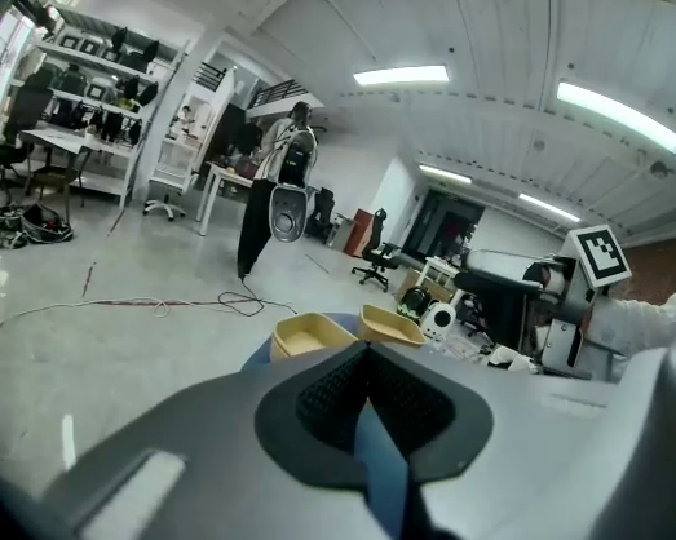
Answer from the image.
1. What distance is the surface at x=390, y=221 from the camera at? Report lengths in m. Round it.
Looks like 4.7 metres.
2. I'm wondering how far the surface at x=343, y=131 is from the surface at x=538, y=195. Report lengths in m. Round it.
Roughly 4.7 metres in a straight line.
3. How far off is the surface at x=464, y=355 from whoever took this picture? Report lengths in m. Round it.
I'd estimate 0.3 metres.
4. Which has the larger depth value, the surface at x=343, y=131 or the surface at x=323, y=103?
The surface at x=343, y=131.
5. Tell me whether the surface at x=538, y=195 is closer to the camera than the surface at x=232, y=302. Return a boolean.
false
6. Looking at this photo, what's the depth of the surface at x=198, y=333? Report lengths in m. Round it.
Maybe 1.0 metres.
